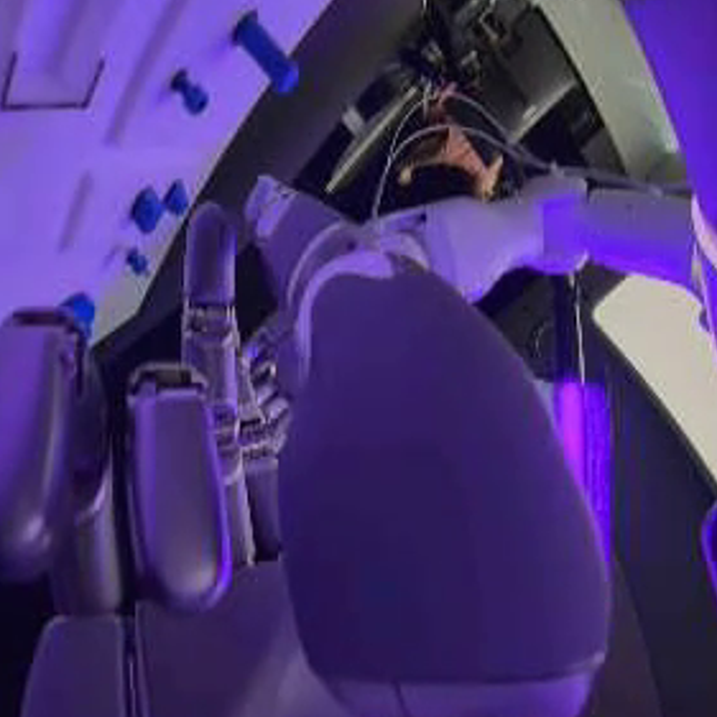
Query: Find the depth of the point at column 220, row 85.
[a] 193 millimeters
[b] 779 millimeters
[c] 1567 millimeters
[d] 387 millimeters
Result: [a] 193 millimeters
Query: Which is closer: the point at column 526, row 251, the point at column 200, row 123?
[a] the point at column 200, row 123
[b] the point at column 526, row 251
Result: [a] the point at column 200, row 123
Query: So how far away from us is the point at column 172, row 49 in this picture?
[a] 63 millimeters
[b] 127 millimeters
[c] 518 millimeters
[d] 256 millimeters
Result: [b] 127 millimeters
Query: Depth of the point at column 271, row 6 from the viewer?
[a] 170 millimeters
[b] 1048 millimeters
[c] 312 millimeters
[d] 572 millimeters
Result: [a] 170 millimeters
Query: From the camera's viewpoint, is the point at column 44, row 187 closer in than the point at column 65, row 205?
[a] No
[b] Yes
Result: [b] Yes
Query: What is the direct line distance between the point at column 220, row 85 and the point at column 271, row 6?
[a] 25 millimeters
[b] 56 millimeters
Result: [b] 56 millimeters
